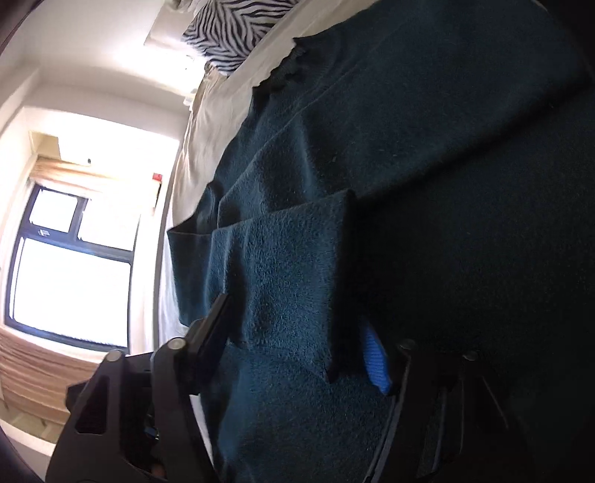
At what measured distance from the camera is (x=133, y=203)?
2290 millimetres

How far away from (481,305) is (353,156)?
5.22 inches

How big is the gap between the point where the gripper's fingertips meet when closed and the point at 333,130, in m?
0.14

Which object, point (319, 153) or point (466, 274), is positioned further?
point (319, 153)

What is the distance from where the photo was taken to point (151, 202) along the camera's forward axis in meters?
2.32

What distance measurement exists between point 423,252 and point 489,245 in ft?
0.13

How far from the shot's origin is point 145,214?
7.356 ft

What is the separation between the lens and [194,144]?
73.4 cm

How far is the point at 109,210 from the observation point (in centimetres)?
208.2

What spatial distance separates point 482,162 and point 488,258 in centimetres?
5.2

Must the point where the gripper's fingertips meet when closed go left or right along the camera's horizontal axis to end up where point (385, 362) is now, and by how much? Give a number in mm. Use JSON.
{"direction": "right", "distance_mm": 29}

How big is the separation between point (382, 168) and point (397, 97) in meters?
0.06

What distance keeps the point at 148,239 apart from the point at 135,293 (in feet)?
1.96

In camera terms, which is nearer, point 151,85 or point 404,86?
point 404,86

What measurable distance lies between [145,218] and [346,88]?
8.772ft

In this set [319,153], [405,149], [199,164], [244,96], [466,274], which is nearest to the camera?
[466,274]

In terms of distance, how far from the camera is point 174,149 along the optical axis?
1965 millimetres

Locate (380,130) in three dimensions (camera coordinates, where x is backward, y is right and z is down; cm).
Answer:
(-14.3, 6.4, -7.8)

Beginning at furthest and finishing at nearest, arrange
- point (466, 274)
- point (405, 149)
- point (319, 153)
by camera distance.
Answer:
point (319, 153), point (405, 149), point (466, 274)

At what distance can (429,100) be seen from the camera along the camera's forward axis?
0.368ft

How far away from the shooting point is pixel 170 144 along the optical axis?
1960 mm

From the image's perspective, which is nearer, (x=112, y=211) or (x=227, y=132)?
(x=227, y=132)

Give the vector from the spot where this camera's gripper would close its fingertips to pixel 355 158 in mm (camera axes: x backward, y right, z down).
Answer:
(-29, 46, -96)

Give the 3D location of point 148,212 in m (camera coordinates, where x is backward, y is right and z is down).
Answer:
(-2.265, -1.655, -0.313)

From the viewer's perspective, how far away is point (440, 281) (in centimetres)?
10.6

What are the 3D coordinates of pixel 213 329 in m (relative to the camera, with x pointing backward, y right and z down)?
(-0.084, -0.032, 0.036)

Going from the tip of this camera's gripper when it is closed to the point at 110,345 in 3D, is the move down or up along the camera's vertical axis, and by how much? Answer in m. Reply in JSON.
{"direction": "down", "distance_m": 1.115}
